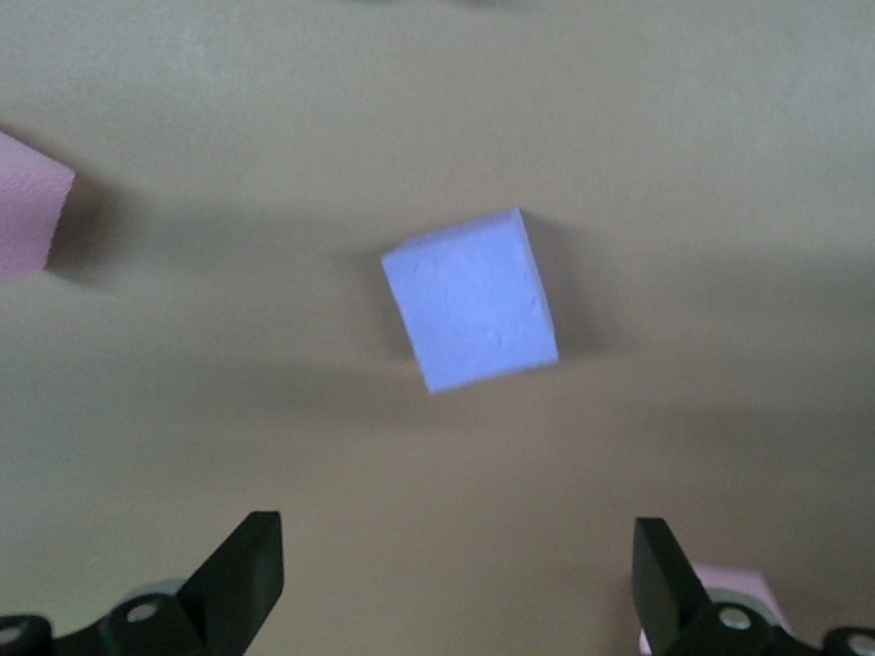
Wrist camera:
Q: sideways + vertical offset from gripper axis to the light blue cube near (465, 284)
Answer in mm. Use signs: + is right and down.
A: [-2, -70]
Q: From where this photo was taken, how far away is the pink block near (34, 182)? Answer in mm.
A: 279
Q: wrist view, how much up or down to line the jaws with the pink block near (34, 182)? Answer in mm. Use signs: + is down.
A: -117
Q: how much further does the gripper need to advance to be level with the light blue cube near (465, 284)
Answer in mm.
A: 84
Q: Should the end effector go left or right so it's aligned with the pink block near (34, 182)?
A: left
